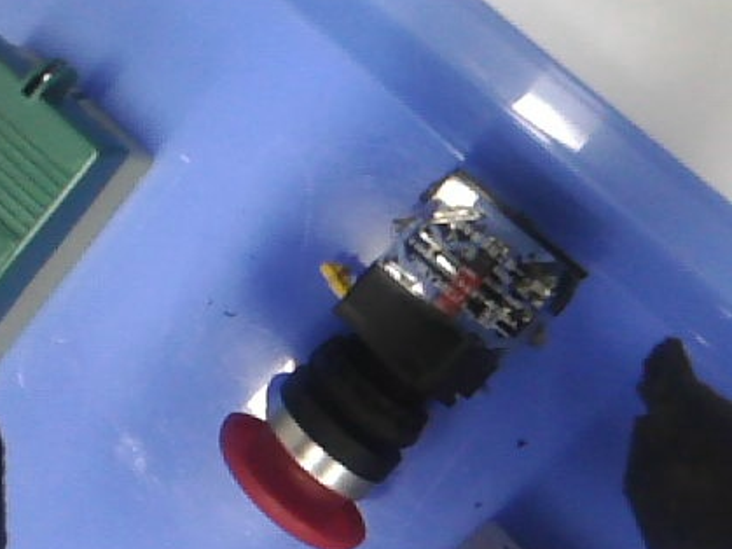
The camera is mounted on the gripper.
Input: What's the camera depth reading for the surface at (215,408)? [meters] Reply in plain English.
Output: I'd estimate 0.216 meters.
Input: Say whether the surface at (587,72) is located less than 0.44 meters from the camera that shot this.
Output: yes
Input: What is the depth value of the surface at (41,116)? [meters] Reply in plain English.
Output: I'd estimate 0.185 meters.
Input: What distance separates the surface at (367,228) from the surface at (587,72)? [meters] Reply in plain English.
Output: It's about 0.062 meters.
Input: Based on this photo, what's the distance between the surface at (41,116) and the surface at (524,380)? [meters] Reply in plain English.
Output: I get 0.124 meters.
Input: Please tell me the depth of the surface at (524,380) as seen from the camera. [meters] Reply in plain English.
Output: Around 0.201 meters.
Input: Compute the norm of the vector from the surface at (203,77) to the surface at (710,369). [meters] Reply in plain English.
Output: My estimate is 0.137 meters.
Input: Give me the depth of the surface at (710,369). [meters] Reply in plain English.
Output: 0.198 meters or so.
